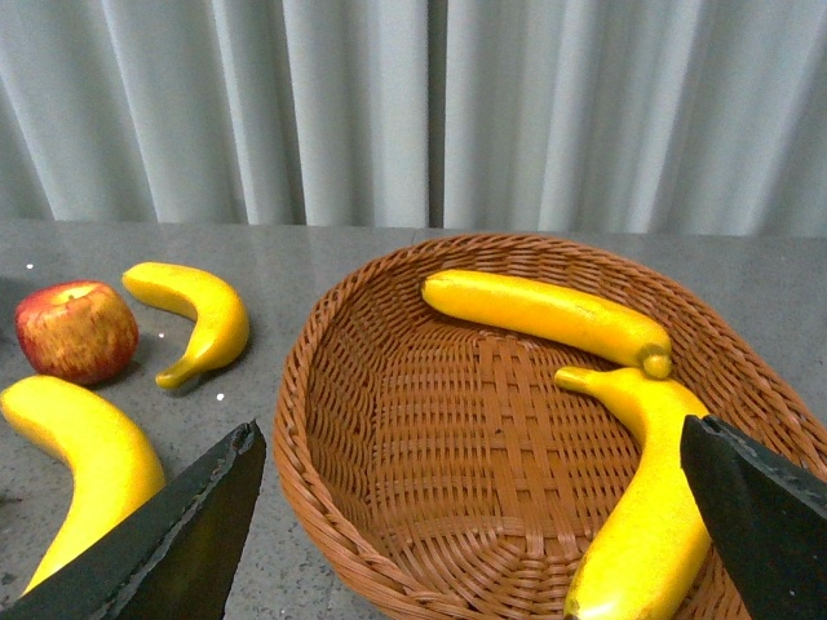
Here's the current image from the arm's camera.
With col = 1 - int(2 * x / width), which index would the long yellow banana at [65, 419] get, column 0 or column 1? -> column 1
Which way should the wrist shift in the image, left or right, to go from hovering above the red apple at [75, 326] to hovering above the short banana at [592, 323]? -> right
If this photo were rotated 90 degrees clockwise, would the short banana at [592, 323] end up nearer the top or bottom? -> bottom
